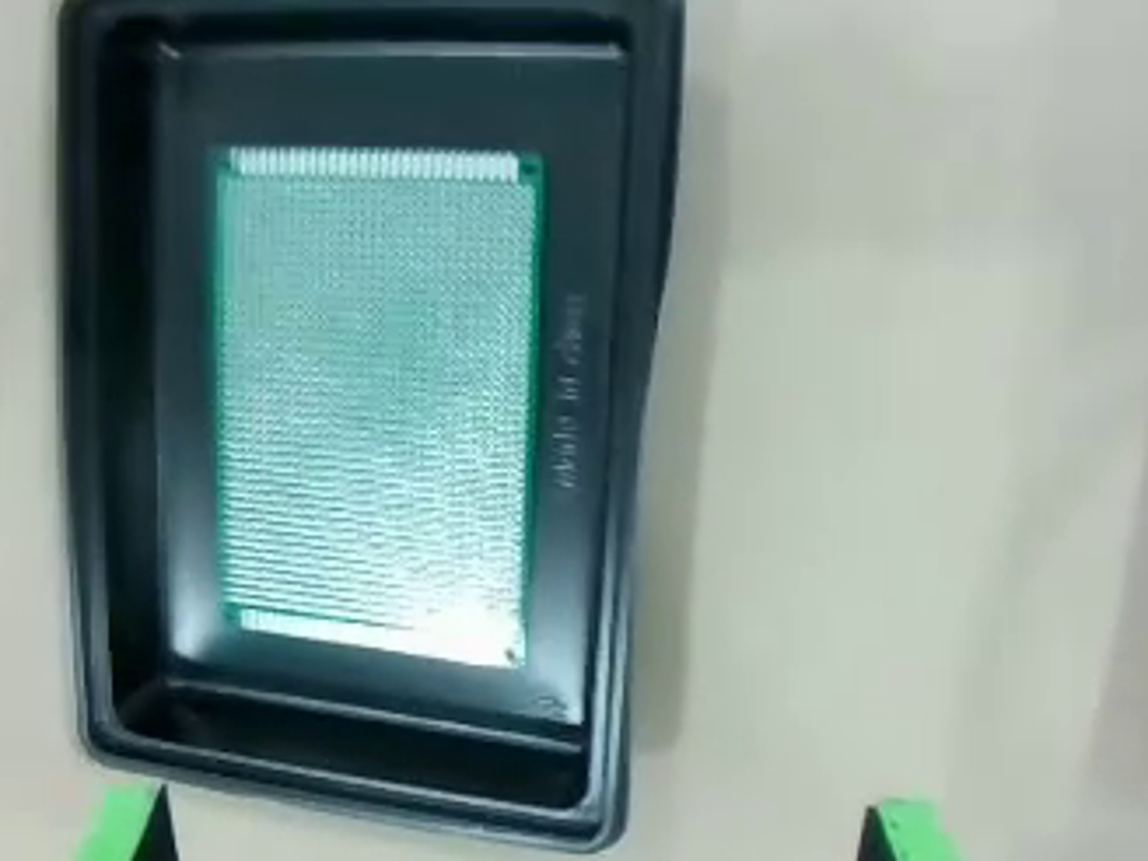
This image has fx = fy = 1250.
Which side of the image, right or left, is farther from the BCB at pixel (376,400)?
Right
If the image is split into two equal columns numbered 0 and 1 from the left, which holds the BCB at pixel (376,400), column 0 or column 1?
Column 0
